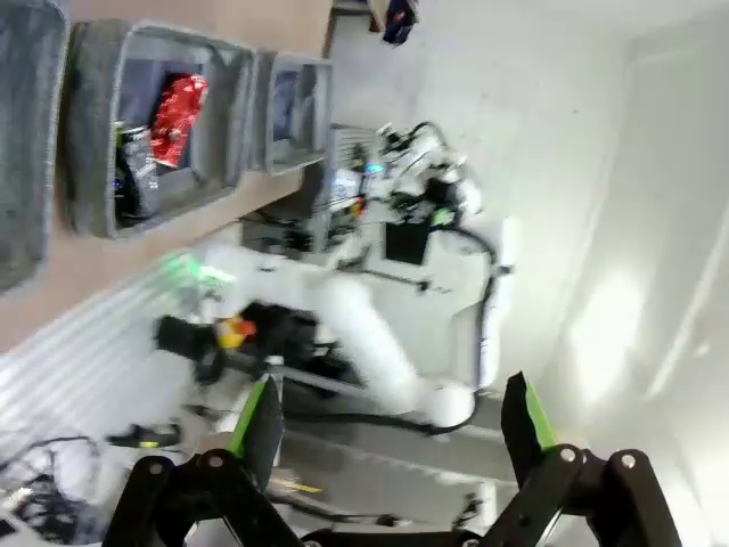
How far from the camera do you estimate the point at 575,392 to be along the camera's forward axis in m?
2.71

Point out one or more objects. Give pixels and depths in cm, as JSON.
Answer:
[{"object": "crushed black-silver can", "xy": [128, 170], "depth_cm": 38.3}]

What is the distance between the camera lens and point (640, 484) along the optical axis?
2.99 inches

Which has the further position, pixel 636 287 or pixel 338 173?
pixel 636 287

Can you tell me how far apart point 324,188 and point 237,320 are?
1002 mm

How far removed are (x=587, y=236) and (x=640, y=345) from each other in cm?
140.1

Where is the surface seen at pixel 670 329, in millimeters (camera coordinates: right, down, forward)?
(1615, 273, 1777)

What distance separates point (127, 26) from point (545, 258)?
3544mm

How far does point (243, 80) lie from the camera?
52.7 centimetres

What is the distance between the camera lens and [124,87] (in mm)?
375

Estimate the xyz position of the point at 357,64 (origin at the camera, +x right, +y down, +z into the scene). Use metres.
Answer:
(-0.095, -1.891, 3.311)

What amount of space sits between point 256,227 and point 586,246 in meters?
2.69

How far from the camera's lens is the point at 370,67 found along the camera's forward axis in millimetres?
3299

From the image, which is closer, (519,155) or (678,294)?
(678,294)

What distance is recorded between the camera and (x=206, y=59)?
50.0 centimetres

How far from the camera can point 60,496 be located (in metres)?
0.50

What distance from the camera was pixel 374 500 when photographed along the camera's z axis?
110.48 inches

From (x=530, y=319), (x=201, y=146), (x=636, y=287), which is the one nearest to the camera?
(x=201, y=146)
